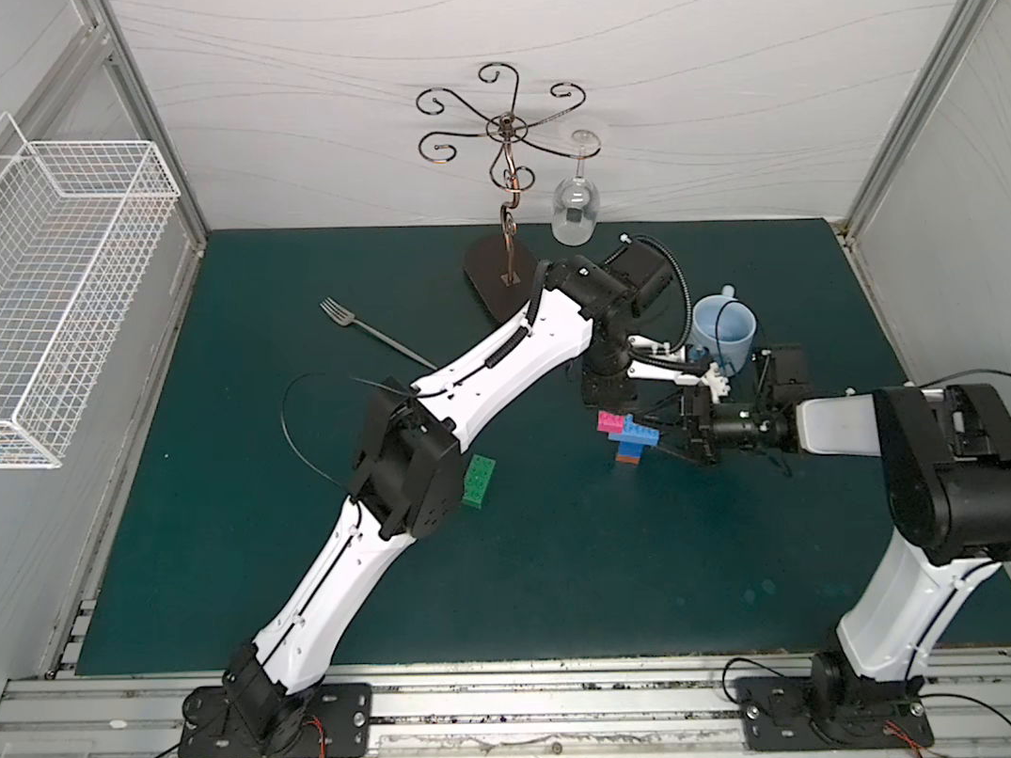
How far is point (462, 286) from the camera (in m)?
1.176
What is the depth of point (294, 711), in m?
0.653
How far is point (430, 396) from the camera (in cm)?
59.3
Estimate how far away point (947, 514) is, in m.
0.505
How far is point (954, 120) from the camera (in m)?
1.025
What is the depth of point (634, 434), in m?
0.907
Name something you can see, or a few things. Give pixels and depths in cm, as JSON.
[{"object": "wine glass hanging", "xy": [576, 208], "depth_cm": 100.3}, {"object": "silver metal fork", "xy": [338, 312], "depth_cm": 113.3}, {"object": "aluminium base rail", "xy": [989, 704], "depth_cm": 68.1}, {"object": "copper stand pole", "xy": [507, 133], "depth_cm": 91.6}]
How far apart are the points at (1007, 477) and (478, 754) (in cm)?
58.2
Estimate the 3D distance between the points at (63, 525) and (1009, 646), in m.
1.168
